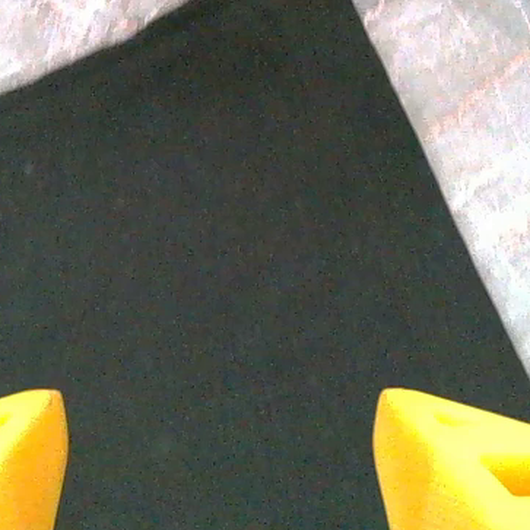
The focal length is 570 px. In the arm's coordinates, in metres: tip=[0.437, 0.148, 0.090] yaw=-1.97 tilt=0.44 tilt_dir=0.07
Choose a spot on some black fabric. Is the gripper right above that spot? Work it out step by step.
Black fabric: at (190, 232)
Spot straight below the gripper: (270, 311)
Error right in the image ≈ -0.022 m
Error up in the image ≈ 0.022 m
Image right, in the arm's axes = (cos(yaw), sin(yaw)) = (cos(-1.97), sin(-1.97)) = (-0.389, -0.921)
Image up, in the arm's axes = (-sin(yaw), cos(yaw)) = (0.921, -0.389)
Move = error right · image right + error up · image up = -0.022 · (-0.389, -0.921) + 0.022 · (0.921, -0.389) = (0.029, 0.012) m
Goal = tip + move = (0.437, 0.148) + (0.029, 0.012) = (0.466, 0.160) m
Length of the move = √(0.029² + 0.012²) = 0.031 m
Lined up (within 0.02 m)? 0.031 ≥ 0.02, so no
